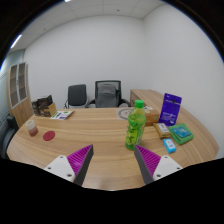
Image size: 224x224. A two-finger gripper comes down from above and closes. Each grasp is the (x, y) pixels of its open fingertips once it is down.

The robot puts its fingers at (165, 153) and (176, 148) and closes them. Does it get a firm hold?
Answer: Yes

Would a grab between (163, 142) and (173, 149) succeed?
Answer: No

